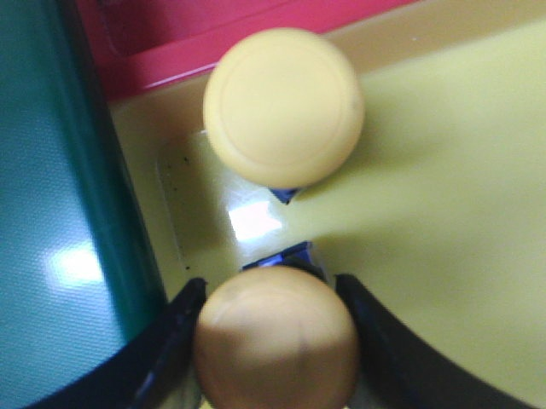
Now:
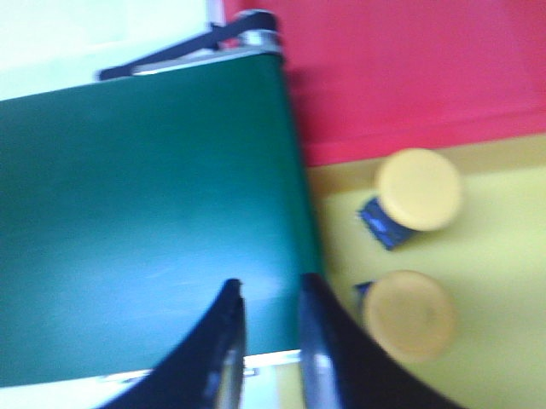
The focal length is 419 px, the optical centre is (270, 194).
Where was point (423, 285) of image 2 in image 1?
[298, 293]
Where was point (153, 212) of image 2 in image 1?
out of view
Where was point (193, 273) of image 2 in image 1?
out of view
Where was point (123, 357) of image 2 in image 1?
out of view
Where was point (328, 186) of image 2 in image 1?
[187, 118]
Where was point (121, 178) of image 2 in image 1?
out of view
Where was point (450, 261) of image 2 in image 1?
[384, 201]
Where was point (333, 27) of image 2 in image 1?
out of view
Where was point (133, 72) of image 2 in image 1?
out of view
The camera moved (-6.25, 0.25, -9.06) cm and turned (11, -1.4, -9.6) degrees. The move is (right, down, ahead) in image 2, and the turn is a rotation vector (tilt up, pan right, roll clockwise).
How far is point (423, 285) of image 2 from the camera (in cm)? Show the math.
Same point in image 1: (298, 293)
Lens distortion: small
Corrected for the turn = (298, 293) rotated by (-11, 1.4, 9.6) degrees = (285, 388)
Shift in x = 285 - 423 = -138 px
Pixels from centre = 285 - 270 = 15 px
Depth = (focal length * move right - pixels from centre * move ahead) / shift = (419 * (-6.25) - 15 * (-9.06)) / (-138) = (-2618.75 - (-135.9)) / (-138) = -2482.85 / (-138) = 18.0 cm
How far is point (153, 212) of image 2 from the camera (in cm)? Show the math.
Same point in image 1: out of view, so can't triangulate
Estimated depth ~ 20.9 cm
